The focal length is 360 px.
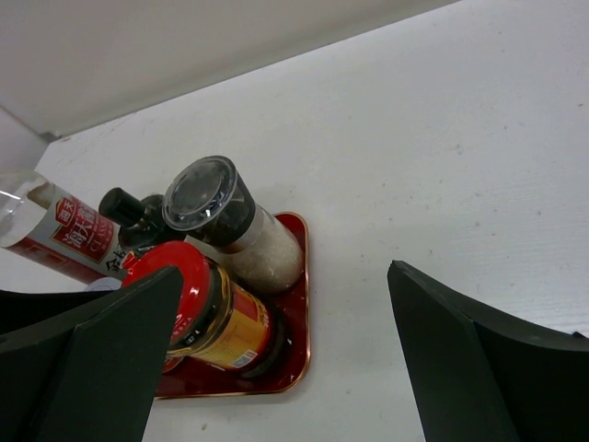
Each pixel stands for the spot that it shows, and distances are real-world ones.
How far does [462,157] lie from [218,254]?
0.239 metres

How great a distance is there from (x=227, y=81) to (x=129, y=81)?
0.699 feet

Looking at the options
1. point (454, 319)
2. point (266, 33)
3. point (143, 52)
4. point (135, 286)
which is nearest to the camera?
point (454, 319)

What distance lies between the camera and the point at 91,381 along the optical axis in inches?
3.33

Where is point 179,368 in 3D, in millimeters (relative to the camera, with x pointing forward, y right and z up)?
(338, -110, -136)

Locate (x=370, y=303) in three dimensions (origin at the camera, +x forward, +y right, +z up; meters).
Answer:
(0.301, 0.062, -0.066)

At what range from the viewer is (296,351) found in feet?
0.978

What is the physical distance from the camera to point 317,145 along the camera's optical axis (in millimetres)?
422

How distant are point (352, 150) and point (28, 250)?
1.024 ft

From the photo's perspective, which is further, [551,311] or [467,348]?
[551,311]

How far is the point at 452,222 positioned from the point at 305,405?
193 millimetres

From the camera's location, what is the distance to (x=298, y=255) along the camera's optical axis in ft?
1.072

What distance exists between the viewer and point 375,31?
49.1cm

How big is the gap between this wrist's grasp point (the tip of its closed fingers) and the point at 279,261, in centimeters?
15.9

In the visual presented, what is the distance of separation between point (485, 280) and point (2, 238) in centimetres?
37.0

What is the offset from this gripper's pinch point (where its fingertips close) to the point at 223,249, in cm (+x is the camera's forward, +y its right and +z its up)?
(12.5, -5.0, 0.0)

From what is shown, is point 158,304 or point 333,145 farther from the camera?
point 333,145

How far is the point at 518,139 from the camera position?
0.323m

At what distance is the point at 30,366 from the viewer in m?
0.066

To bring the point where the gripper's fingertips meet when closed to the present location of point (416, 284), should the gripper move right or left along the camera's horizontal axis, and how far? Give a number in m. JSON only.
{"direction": "right", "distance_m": 0.043}

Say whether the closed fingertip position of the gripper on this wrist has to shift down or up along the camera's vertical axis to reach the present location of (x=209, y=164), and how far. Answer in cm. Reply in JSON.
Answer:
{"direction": "up", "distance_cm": 6.2}

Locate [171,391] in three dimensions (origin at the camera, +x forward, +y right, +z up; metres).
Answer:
(0.326, -0.113, -0.152)

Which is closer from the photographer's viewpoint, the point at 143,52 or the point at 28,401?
the point at 28,401

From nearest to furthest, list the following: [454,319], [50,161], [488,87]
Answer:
[454,319] < [488,87] < [50,161]

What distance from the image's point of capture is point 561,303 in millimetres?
247

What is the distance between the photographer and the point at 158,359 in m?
0.124

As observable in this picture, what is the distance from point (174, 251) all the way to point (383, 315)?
0.559 feet
